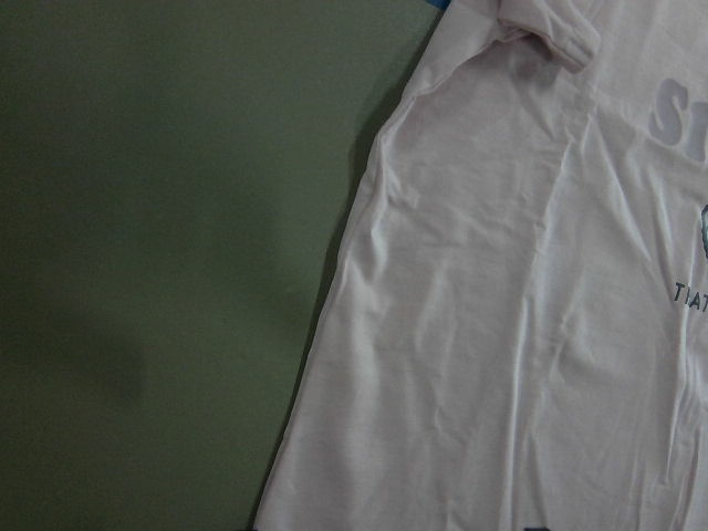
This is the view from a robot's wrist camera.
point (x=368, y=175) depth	22 cm.
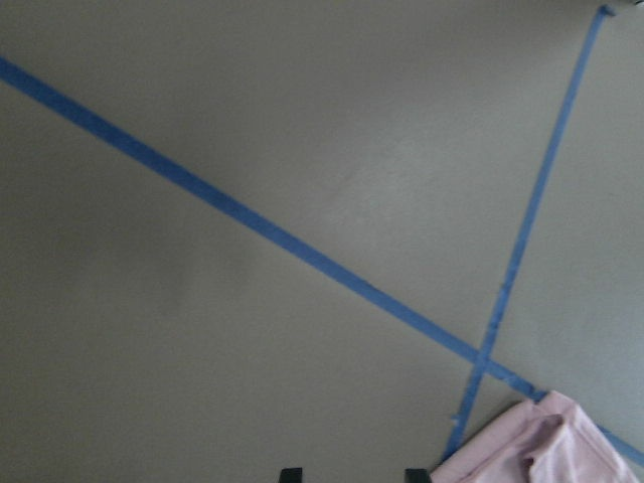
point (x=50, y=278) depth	22 cm.
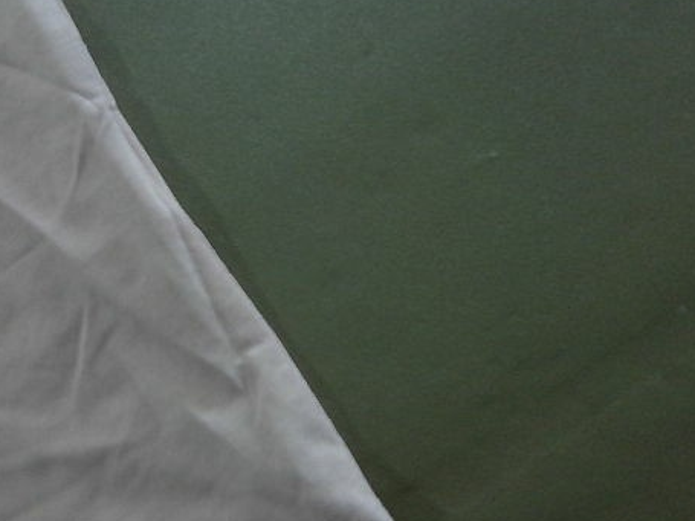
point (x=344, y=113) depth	17 cm.
